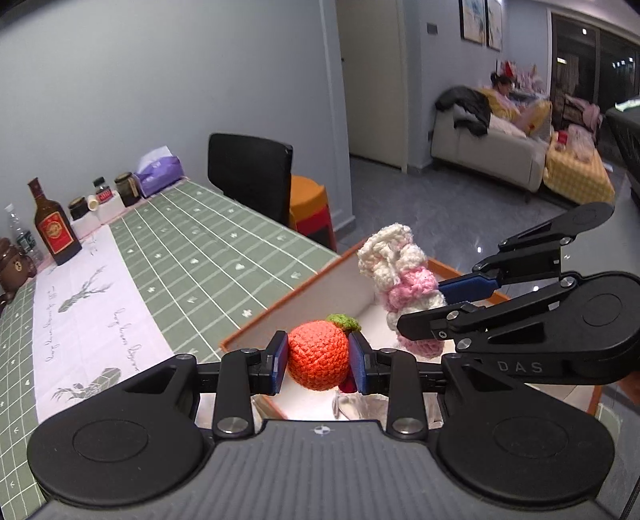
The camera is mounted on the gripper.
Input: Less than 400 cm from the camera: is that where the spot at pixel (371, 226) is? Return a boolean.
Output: True
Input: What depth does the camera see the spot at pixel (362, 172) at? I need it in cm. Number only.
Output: 249
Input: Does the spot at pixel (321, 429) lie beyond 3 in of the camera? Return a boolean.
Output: False
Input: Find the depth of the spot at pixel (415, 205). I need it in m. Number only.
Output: 2.00
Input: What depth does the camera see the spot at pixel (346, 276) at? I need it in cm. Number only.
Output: 33
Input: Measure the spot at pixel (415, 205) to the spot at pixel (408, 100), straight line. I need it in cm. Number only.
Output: 87
